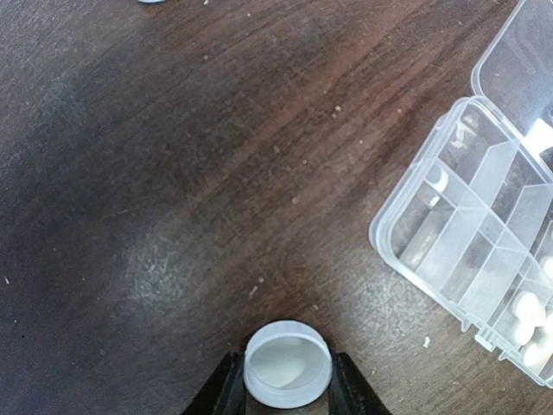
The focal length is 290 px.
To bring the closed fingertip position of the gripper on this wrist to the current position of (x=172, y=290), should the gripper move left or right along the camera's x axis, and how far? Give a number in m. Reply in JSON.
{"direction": "left", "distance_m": 0.041}

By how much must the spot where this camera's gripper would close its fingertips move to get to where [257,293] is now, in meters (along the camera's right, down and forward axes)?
(-0.010, -0.027, 0.003)

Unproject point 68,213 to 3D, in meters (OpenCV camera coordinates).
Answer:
(-0.088, -0.001, 0.096)

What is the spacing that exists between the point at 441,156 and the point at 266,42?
7.6 cm

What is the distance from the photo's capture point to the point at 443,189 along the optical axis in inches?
3.32

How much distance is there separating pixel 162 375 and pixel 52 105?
12.6cm

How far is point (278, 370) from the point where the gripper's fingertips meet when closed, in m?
0.004

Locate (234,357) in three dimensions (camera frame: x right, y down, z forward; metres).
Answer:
(-0.017, 0.047, 0.088)

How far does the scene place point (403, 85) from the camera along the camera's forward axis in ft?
0.31

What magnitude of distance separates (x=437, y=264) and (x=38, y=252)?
161mm

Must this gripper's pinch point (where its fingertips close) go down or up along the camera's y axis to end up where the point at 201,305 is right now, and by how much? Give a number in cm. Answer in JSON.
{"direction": "up", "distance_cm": 2.1}

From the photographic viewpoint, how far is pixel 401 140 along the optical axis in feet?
0.31

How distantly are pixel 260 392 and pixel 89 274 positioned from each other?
7.9 cm

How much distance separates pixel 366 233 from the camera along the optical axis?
0.10 m

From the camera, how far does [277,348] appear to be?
0.09m

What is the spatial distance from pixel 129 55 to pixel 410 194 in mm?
117

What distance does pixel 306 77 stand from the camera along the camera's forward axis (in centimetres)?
9.5

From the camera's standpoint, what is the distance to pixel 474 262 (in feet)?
0.29

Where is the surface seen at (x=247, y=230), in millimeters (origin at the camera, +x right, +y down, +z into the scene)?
(-12, 5, 96)

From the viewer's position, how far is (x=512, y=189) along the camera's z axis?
89mm

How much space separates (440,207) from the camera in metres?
0.09

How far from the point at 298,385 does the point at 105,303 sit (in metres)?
0.08
